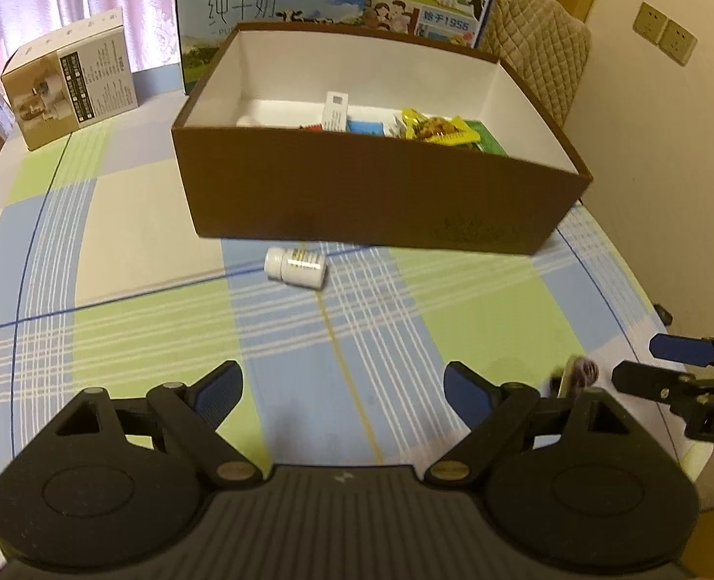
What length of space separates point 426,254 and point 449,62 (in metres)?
0.269

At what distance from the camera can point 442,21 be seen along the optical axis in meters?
0.458

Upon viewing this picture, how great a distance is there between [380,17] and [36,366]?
653 mm

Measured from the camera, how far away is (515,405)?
87 mm

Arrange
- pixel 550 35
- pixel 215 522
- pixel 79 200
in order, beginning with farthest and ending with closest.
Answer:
pixel 550 35
pixel 79 200
pixel 215 522

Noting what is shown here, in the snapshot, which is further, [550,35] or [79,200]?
[550,35]

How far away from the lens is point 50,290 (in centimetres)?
24.8

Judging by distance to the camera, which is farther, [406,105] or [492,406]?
[406,105]

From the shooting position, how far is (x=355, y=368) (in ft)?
0.876

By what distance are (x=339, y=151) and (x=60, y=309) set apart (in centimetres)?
27.3

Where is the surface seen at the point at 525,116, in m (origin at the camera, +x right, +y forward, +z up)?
(0.195, 0.352, 0.196)

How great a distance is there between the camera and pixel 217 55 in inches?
11.06

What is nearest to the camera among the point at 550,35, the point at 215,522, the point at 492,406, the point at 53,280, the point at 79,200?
the point at 215,522

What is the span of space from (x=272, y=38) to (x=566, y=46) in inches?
28.67

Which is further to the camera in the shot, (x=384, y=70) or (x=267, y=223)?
(x=384, y=70)

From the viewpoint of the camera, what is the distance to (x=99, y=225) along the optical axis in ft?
0.963

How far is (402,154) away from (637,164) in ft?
2.706

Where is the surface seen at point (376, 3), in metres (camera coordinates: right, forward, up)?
(0.036, 0.453, 0.458)

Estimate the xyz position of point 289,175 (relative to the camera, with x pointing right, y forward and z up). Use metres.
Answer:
(-0.048, 0.251, 0.082)

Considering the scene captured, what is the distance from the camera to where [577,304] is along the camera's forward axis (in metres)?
0.331

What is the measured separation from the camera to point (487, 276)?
33.2 cm

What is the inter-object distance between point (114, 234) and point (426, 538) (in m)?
0.357

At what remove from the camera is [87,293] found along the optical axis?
25.7 cm
